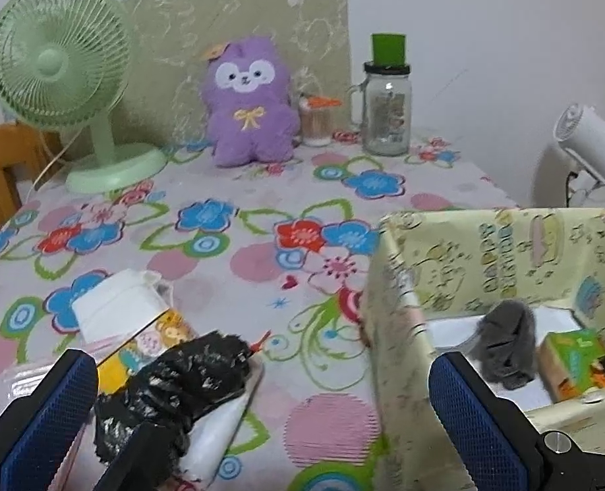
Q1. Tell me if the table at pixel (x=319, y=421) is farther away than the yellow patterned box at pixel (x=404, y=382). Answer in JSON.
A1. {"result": true}

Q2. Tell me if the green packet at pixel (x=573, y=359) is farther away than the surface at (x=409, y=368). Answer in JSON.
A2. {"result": true}

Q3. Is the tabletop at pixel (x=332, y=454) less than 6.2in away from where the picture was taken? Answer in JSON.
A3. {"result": false}

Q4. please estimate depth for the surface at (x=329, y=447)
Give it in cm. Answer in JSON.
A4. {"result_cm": 22.2}

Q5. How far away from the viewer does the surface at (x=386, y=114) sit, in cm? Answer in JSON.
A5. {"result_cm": 57.5}

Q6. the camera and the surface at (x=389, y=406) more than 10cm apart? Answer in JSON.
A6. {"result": true}

